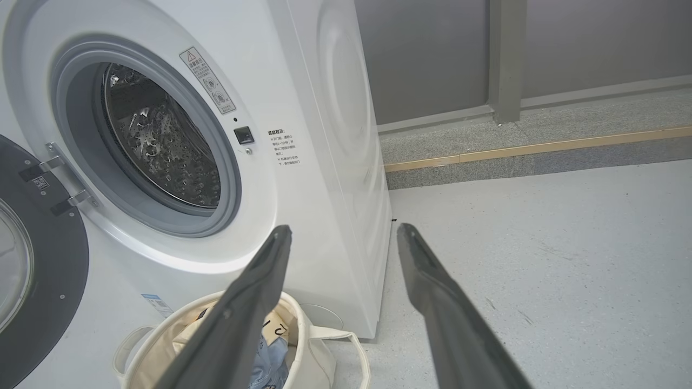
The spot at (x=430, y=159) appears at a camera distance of 98.5 cm.
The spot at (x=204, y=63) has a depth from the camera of 31.6 cm.
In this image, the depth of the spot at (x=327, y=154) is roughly 37.1 cm.
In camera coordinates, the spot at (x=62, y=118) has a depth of 41.6 cm.
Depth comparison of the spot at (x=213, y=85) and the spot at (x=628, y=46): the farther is the spot at (x=628, y=46).
